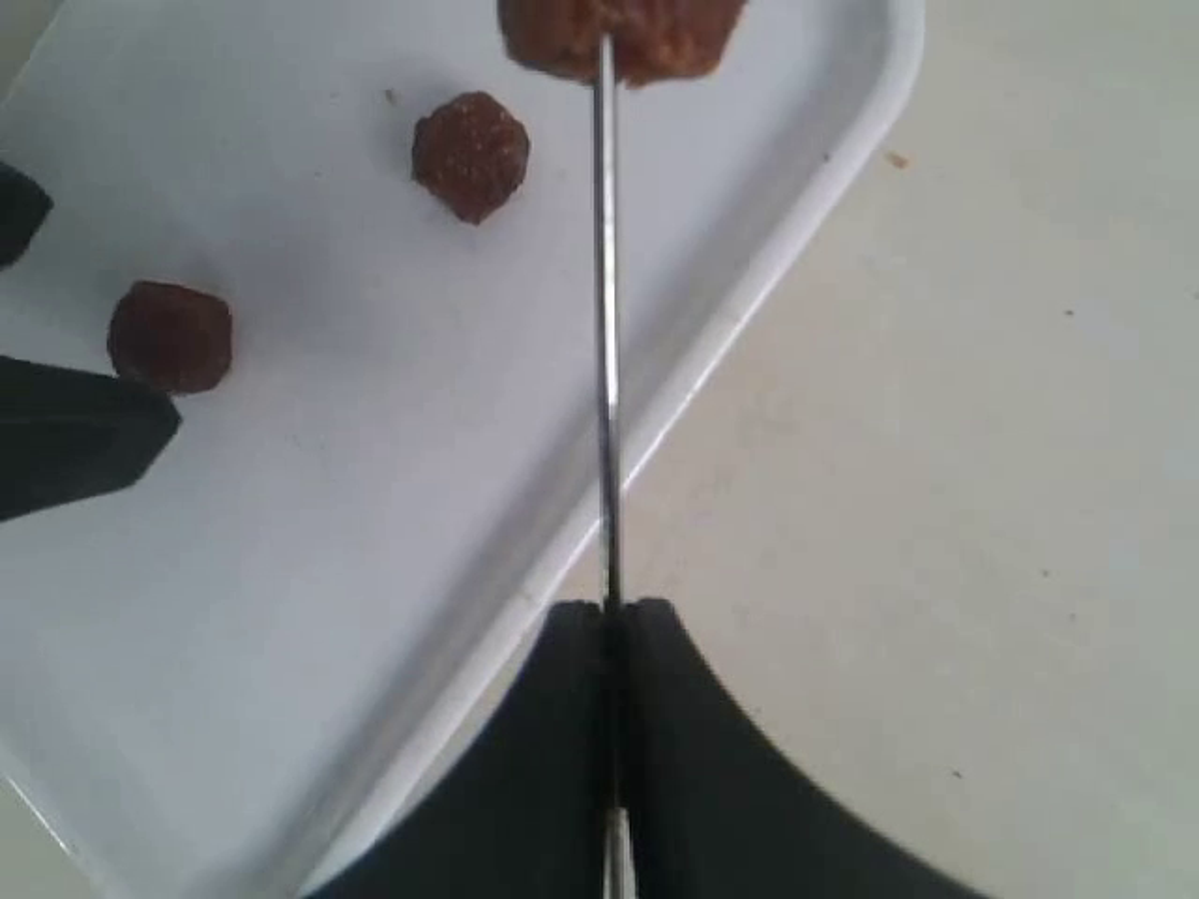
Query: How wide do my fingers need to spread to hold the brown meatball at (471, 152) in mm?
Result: 22mm
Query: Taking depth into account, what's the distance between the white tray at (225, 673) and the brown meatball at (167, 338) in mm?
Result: 76mm
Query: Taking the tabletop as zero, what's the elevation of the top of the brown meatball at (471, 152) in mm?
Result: 21mm
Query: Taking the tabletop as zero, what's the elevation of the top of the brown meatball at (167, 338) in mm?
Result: 19mm
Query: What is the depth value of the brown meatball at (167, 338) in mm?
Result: 202mm
